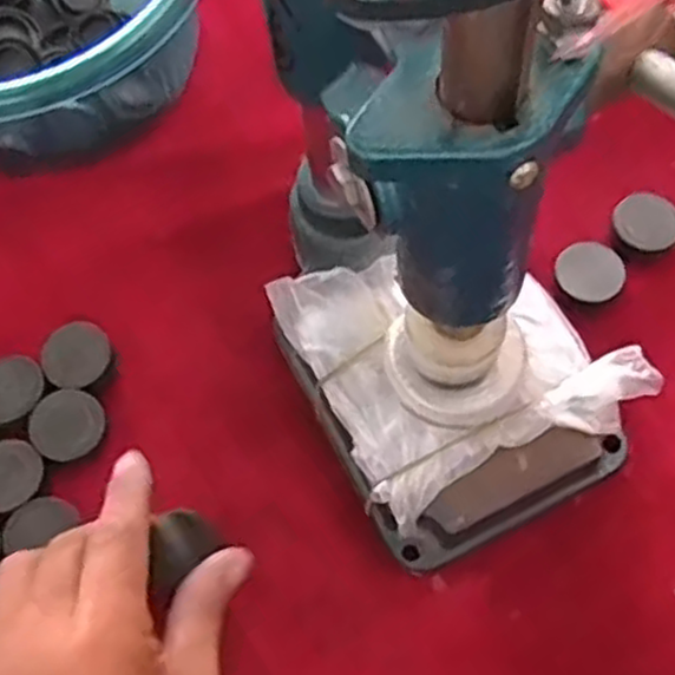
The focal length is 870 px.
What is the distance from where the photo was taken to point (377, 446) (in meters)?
0.364

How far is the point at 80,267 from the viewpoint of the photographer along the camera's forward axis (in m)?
0.442

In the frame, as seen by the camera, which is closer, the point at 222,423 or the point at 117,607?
the point at 117,607

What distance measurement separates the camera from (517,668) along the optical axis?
35.2 cm

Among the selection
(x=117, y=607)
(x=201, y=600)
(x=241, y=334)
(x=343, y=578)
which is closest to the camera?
(x=117, y=607)

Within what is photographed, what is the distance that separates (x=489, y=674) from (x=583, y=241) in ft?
0.690

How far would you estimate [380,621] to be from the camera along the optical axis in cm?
36.5

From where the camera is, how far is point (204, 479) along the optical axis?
391 millimetres

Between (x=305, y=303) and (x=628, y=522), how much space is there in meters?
0.170

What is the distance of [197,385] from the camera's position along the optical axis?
409mm

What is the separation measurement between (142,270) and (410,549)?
0.613 ft

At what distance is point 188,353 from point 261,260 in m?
0.058

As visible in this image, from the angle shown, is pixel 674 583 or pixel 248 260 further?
pixel 248 260

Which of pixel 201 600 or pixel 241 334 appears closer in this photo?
pixel 201 600

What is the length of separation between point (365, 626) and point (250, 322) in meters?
0.149

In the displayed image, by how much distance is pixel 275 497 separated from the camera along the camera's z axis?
38.8 centimetres

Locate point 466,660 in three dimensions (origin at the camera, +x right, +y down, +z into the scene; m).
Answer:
(0.053, 0.133, 0.355)

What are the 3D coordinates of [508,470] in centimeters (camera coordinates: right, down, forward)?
(7.1, 5.5, 35.9)

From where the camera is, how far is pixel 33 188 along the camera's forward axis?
46.7 centimetres

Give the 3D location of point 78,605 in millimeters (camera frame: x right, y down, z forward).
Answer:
(-87, 90, 293)

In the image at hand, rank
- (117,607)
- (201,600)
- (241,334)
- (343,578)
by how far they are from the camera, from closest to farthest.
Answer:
(117,607)
(201,600)
(343,578)
(241,334)

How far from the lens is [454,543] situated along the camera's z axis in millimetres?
363

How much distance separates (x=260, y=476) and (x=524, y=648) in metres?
0.135
